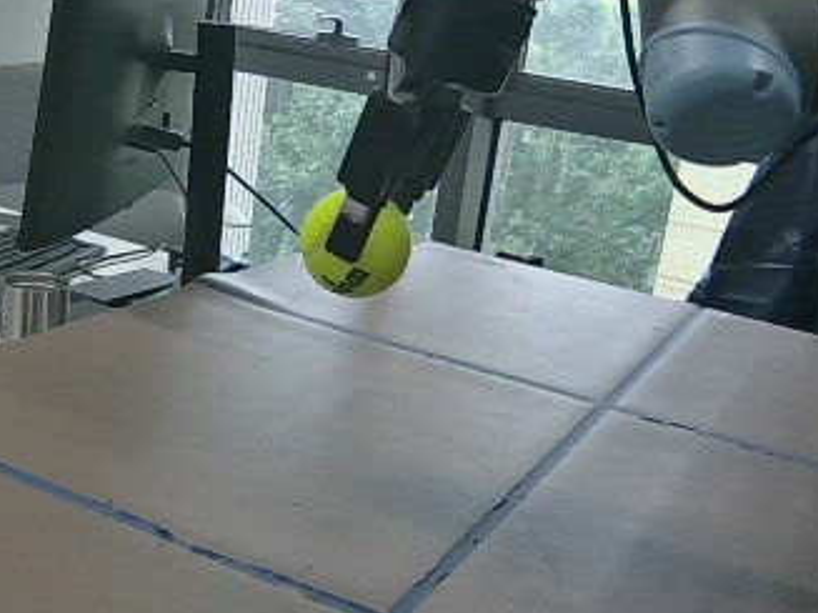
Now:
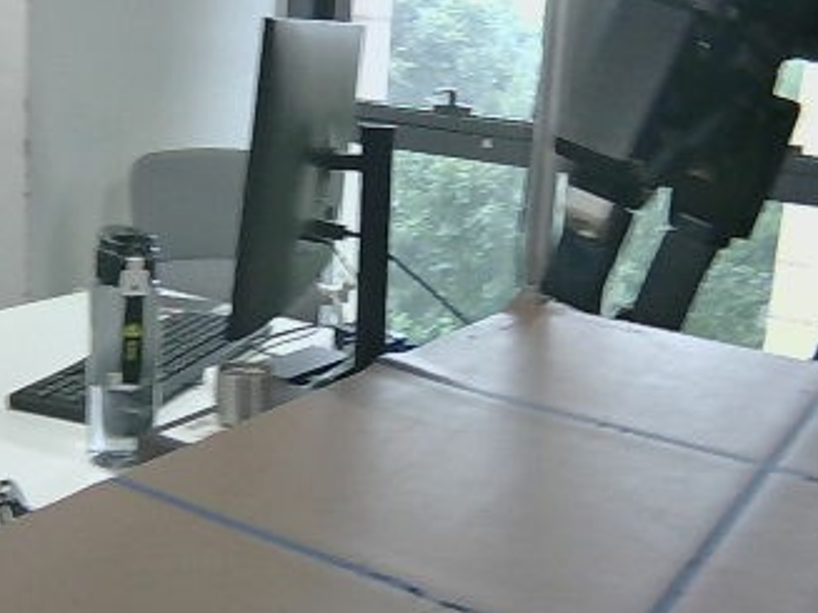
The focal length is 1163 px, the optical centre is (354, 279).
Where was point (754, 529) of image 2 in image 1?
[575, 471]
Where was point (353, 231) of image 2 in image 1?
[186, 140]
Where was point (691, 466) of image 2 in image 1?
[519, 402]
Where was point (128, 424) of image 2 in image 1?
out of view
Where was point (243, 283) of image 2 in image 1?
[41, 188]
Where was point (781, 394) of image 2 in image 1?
[632, 331]
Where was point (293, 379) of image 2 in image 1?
[110, 301]
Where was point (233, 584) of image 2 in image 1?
out of view
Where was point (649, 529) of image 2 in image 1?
[457, 468]
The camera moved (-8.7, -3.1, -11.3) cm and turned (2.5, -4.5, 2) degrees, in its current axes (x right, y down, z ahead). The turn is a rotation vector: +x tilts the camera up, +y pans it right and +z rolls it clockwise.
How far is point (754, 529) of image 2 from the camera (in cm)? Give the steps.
Same point in image 1: (575, 471)
Lens distortion: small
With the camera's turn undone = (575, 471) rotated by (-2.5, 4.5, -2) degrees = (681, 518)
Shift in x = 681 - 754 = -73 px
Pixels from centre = 681 - 354 = 327 px
Depth = (focal length * move right - pixels from centre * move ahead) / shift = (1163 * (-8.7) - 327 * (-11.3)) / (-73) = (-10118.1 - (-3695.1)) / (-73) = -6423 / (-73) = 88.0 cm
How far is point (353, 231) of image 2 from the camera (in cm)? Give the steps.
Same point in image 1: (186, 140)
Lens distortion: small
With the camera's turn undone = (186, 140) rotated by (-2.5, 4.5, -2) degrees = (275, 196)
Shift in x = 275 - 353 = -78 px
Pixels from centre = 275 - 354 = -79 px
Depth = (focal length * move right - pixels from centre * move ahead) / shift = (1163 * (-8.7) - (-79) * (-11.3)) / (-78) = (-10118.1 - 892.7) / (-78) = -11010.8 / (-78) = 141.2 cm
